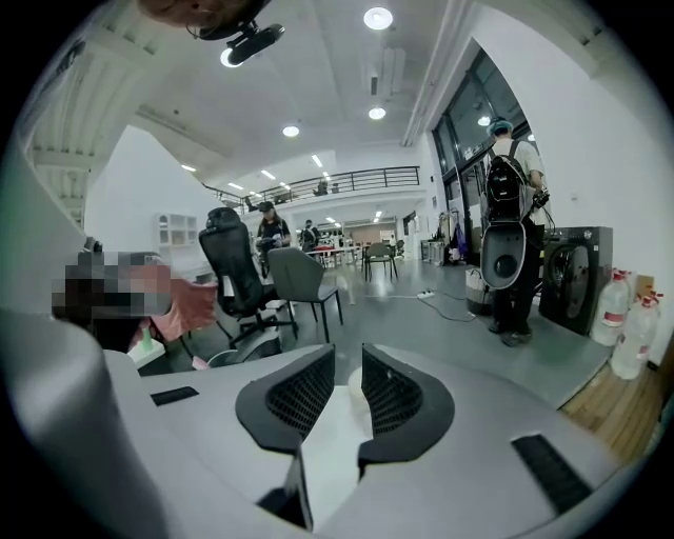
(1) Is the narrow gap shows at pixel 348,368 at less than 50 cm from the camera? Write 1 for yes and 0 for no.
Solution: 0
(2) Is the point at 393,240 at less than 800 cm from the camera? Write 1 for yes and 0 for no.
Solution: 1
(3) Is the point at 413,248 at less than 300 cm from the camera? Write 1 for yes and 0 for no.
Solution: 0
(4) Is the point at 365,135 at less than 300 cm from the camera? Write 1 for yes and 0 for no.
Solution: 0
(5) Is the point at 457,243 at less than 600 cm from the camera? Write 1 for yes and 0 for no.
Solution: 1
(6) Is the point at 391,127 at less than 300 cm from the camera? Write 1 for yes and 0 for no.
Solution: 0
